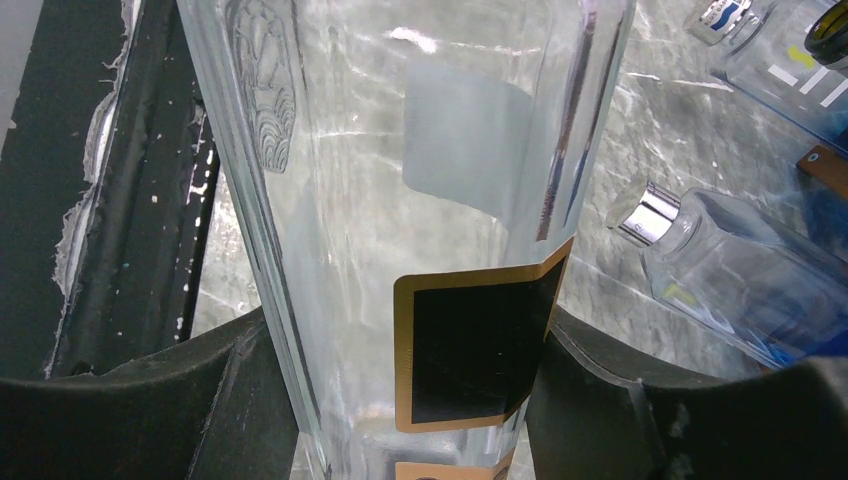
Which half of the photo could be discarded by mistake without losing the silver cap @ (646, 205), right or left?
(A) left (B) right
(A)
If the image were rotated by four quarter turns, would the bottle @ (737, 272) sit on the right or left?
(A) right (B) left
(A)
